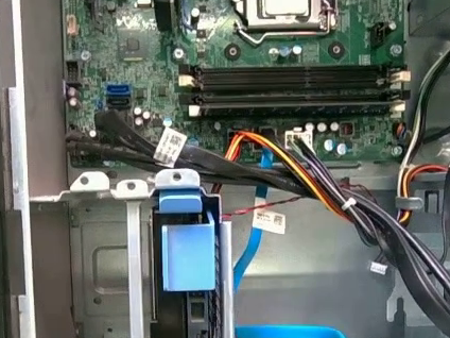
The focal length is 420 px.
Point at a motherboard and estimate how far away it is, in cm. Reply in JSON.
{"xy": [209, 47], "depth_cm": 29.9}
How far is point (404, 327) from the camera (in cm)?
32.4
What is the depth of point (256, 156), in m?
0.289
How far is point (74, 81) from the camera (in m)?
0.288
